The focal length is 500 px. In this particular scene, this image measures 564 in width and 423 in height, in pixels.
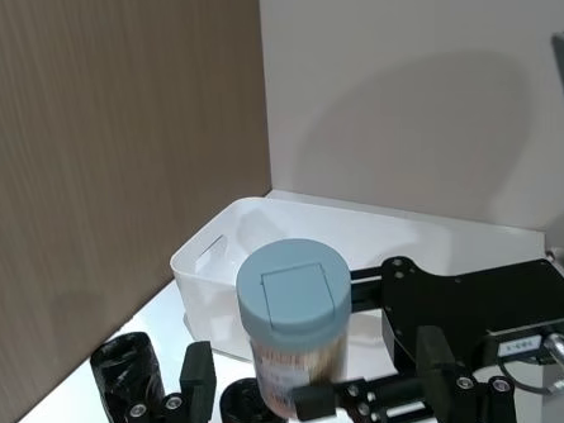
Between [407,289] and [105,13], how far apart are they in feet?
1.499

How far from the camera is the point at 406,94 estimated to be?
78.5 centimetres

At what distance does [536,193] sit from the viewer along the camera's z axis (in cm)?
76.8

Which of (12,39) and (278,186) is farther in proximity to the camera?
(278,186)

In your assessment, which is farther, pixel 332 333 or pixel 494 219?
pixel 494 219

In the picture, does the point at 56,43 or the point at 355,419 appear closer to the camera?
the point at 355,419

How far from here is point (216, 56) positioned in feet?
2.416

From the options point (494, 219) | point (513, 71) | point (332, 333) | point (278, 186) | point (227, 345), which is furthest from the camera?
point (278, 186)

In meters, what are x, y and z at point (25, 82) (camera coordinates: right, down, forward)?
(-0.243, -0.122, 0.472)

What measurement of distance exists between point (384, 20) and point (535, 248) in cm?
41.9

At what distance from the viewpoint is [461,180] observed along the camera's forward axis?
810 mm

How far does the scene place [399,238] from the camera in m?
0.643

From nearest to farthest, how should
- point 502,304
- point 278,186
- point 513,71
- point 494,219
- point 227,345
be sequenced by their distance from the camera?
point 502,304
point 227,345
point 513,71
point 494,219
point 278,186

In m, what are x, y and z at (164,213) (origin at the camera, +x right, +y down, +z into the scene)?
(-0.162, 0.002, 0.694)

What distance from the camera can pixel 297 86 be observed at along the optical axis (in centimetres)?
86.1

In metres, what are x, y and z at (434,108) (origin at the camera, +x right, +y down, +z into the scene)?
(0.241, -0.163, 0.776)

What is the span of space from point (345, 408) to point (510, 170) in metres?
0.647

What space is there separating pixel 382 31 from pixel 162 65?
343 millimetres

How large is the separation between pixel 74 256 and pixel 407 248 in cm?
40.3

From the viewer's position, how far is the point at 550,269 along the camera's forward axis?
0.880 feet

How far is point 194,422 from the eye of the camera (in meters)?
0.167

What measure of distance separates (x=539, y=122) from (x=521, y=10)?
0.536 ft

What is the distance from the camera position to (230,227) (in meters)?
0.686
